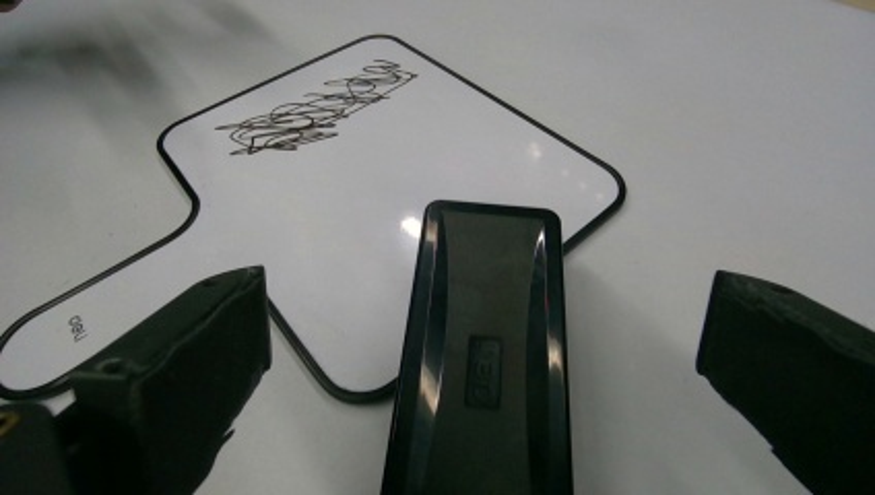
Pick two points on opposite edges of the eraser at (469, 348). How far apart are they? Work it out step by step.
Actual size: about 4.8 cm
Edge pixels: (403, 348), (564, 348)
Size in pixels = 564 - 403 = 161 px
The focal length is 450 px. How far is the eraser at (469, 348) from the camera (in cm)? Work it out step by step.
Distance from the camera = focal length * actual size / size in pixels = 450 * 4.8 / 161 = 13.4 cm
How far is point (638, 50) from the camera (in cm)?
27.7
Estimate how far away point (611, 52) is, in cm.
27.7
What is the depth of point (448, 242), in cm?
15.5
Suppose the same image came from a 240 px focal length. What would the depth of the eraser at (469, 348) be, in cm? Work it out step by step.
Distance from the camera = focal length * actual size / size in pixels = 240 * 4.8 / 161 = 7.2 cm
